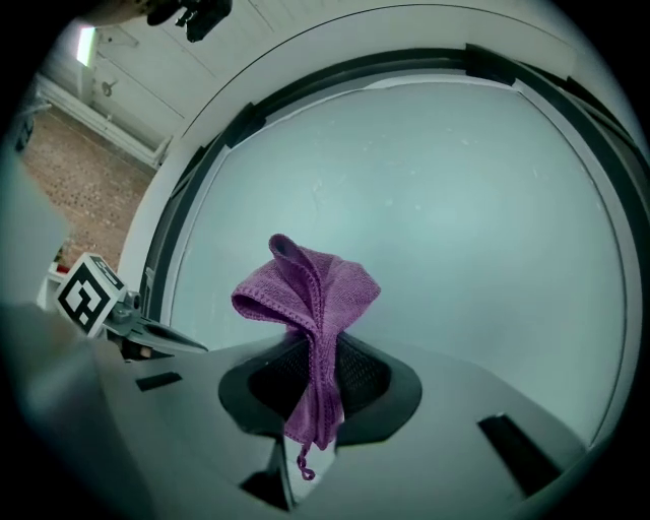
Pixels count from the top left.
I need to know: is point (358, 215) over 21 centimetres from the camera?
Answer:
Yes
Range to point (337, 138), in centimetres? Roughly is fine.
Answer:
37 centimetres
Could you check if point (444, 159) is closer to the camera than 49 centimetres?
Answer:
Yes
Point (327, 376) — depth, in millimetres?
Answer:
84 millimetres
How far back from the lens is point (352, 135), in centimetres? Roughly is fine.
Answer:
35 centimetres
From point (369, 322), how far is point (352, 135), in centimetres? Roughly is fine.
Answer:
46 centimetres
